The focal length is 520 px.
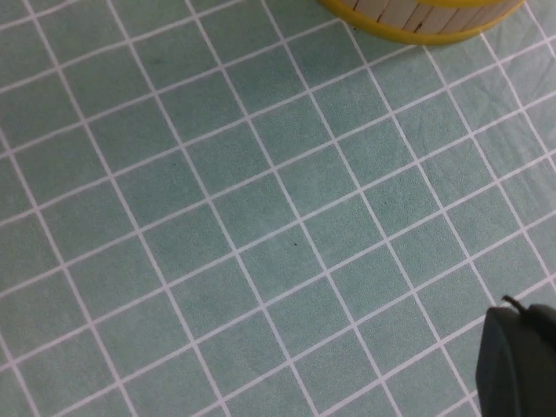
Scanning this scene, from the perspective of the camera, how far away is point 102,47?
36.4cm

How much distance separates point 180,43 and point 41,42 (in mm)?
89

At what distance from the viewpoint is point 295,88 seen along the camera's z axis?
37.9 centimetres

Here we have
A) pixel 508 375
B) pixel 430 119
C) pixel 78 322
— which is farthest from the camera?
pixel 430 119

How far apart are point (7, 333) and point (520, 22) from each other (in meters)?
0.44

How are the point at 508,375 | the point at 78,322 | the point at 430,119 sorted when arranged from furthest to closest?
the point at 430,119, the point at 78,322, the point at 508,375

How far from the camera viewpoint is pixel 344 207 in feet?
1.21

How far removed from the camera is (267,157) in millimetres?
367

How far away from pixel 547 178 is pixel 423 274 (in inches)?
5.13

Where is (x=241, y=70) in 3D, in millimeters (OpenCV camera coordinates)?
(-25, -98, 375)

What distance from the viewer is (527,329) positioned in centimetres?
10.0

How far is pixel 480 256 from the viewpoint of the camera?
0.38 m

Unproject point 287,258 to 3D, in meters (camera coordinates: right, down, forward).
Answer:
(0.007, 0.034, 0.356)

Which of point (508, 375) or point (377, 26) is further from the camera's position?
point (377, 26)

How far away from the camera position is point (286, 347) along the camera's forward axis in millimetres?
346

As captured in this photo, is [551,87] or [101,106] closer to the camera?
[101,106]

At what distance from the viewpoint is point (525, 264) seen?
0.38 m

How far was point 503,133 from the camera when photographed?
39.9cm

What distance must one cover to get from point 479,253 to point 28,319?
0.998 feet

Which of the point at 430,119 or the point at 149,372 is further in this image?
the point at 430,119

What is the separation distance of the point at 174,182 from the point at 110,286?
0.08 metres

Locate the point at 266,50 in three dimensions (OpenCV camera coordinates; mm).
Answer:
(-8, -114, 380)

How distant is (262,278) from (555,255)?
0.22m
